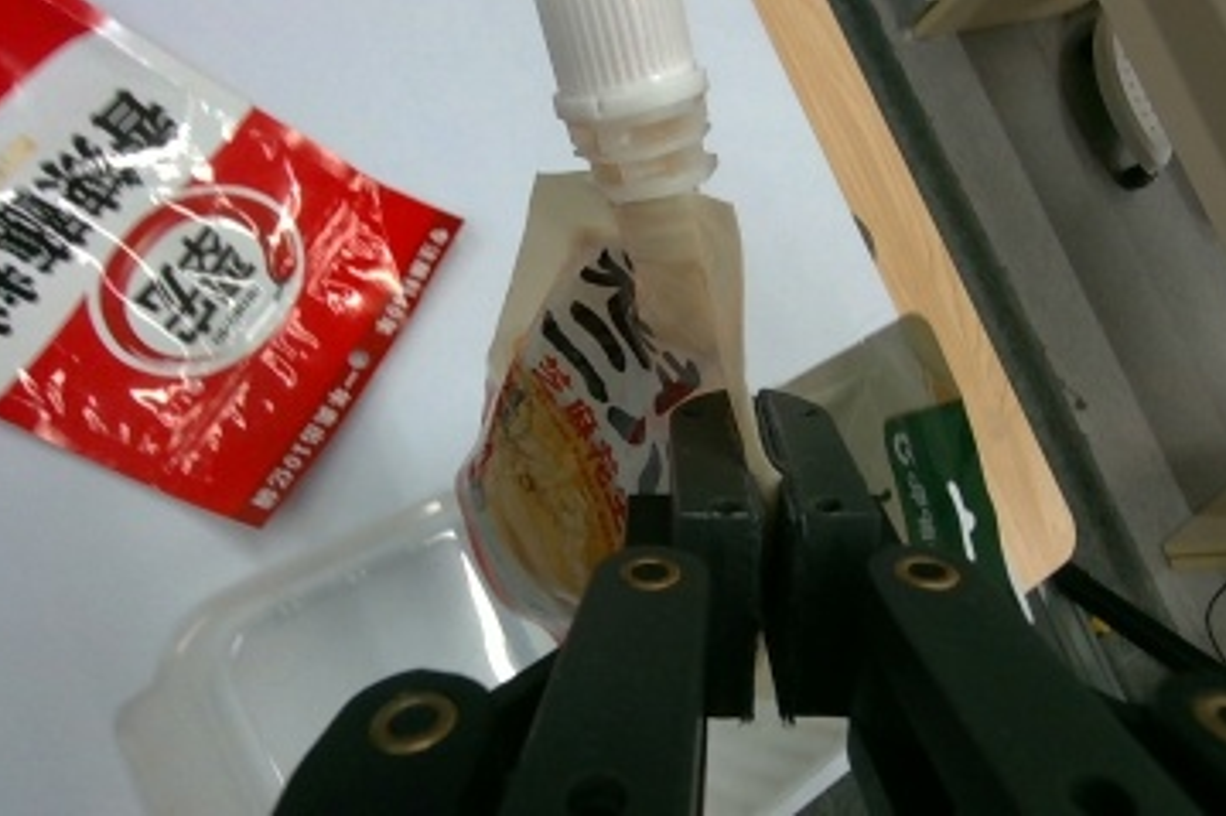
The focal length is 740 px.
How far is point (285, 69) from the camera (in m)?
0.326
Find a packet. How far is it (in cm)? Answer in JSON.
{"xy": [192, 268], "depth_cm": 29.0}
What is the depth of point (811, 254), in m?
0.428
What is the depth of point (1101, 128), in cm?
168.4
